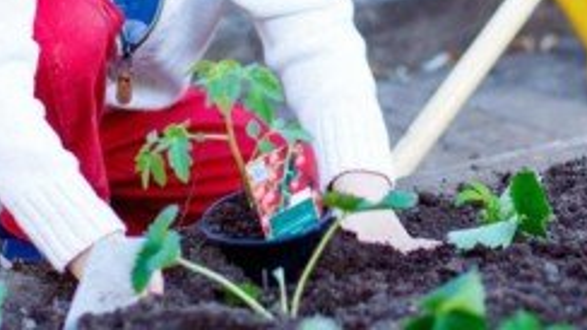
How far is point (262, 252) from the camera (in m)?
2.04
